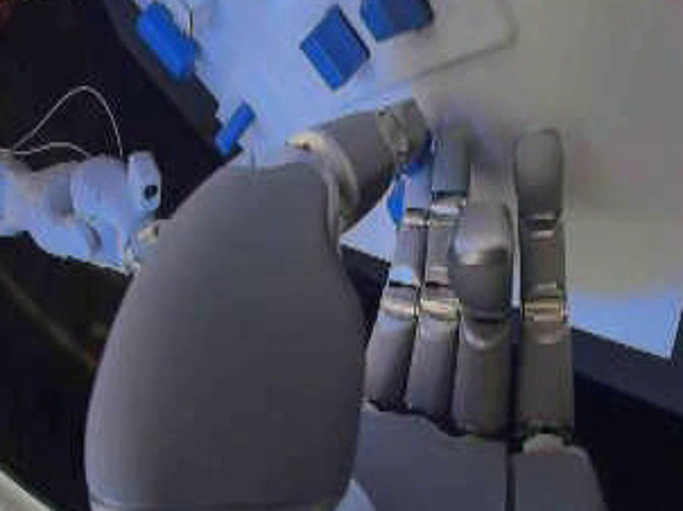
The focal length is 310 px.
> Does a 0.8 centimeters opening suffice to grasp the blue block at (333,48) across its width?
No.
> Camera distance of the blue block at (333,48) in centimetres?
10.5 centimeters.
